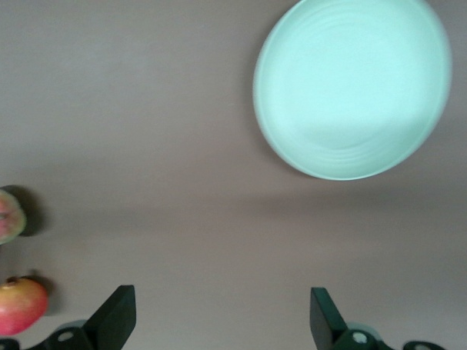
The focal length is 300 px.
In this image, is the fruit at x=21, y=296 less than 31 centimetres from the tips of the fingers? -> No
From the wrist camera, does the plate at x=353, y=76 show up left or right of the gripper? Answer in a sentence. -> Relative to the end effector, the plate falls on the right.
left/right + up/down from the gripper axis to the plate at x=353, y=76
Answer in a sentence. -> The sideways and vertical offset from the gripper's axis to the plate at x=353, y=76 is 14.8 centimetres right and 17.1 centimetres up.
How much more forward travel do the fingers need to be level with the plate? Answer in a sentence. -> Along where the gripper points, the separation between its tips and the plate is 22.4 centimetres.
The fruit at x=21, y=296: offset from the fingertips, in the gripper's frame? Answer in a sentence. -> The fingertips will meet the fruit at x=21, y=296 after a gripper-frame move of 31.2 centimetres left, 13.2 centimetres down and 25.6 centimetres forward.
